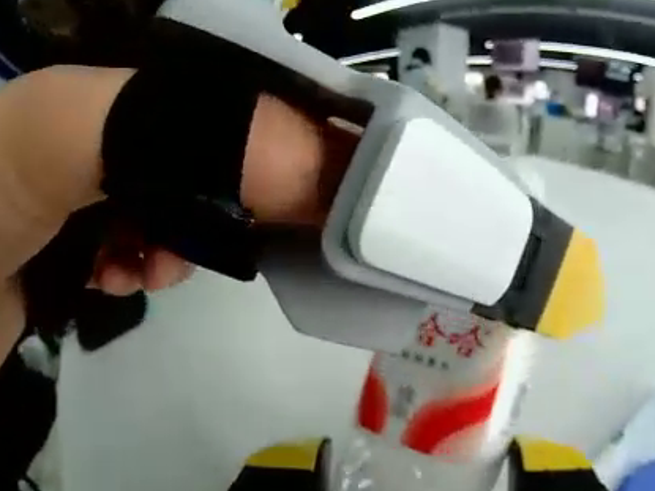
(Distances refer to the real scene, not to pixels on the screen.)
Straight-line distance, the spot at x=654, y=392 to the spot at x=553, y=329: two hundred one millimetres.
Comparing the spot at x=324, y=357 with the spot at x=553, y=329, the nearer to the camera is the spot at x=553, y=329.
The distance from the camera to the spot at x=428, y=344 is eighty-four millimetres.
